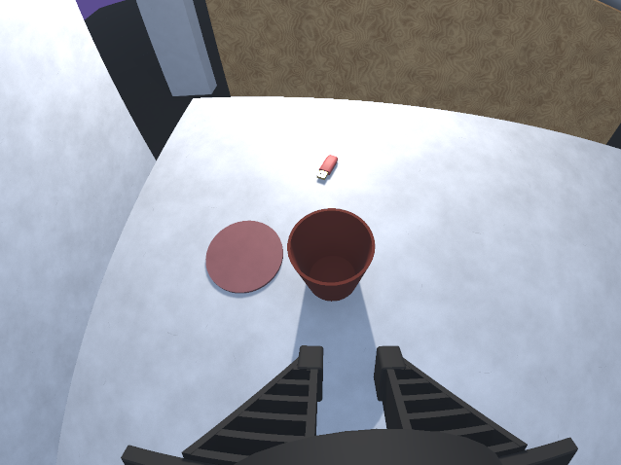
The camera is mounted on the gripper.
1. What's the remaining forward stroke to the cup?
0.268 m
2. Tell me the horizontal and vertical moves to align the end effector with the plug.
0.010 m left, 0.050 m up
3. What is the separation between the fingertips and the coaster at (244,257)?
0.299 m
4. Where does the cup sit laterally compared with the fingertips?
0.005 m left
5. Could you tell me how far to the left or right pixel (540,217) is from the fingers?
0.303 m right
